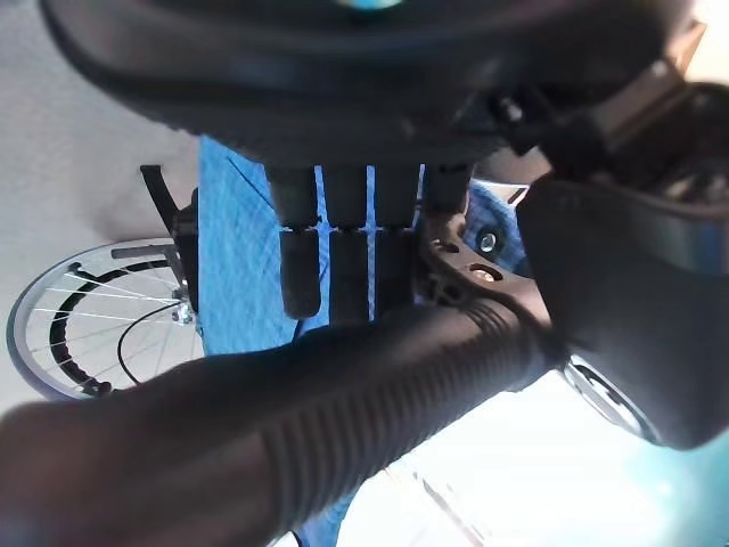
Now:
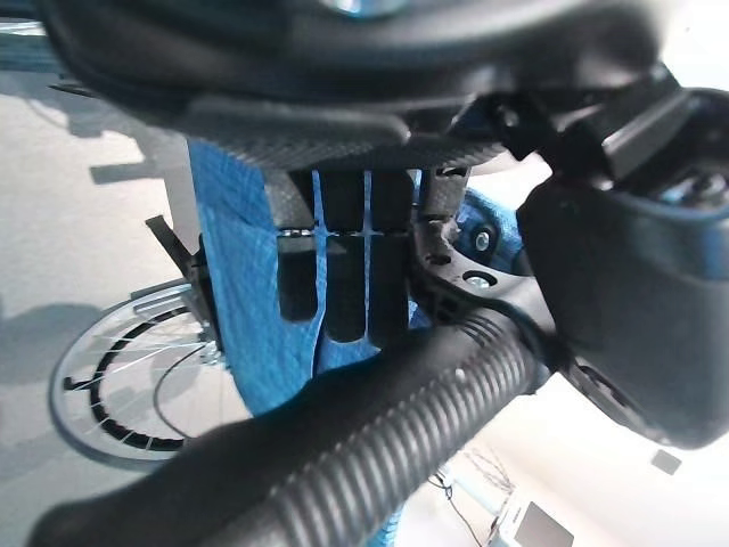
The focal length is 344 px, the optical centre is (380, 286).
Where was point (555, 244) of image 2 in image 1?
on the gripper
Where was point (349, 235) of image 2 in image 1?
moved
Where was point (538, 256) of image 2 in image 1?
on the gripper
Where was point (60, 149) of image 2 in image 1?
hidden
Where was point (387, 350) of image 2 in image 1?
on the gripper
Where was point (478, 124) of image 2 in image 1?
on the gripper
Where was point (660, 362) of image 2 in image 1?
on the gripper
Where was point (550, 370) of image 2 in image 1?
on the gripper
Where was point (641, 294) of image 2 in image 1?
on the gripper
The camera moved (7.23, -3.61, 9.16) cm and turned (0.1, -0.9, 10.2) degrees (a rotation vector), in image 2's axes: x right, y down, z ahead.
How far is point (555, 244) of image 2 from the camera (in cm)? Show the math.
Match in image 1: it moves with the camera, so can't triangulate
Depth ≈ 6.8 cm
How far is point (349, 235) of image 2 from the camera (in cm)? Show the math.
Match in image 1: it moved, so can't triangulate
Depth ≈ 12.4 cm
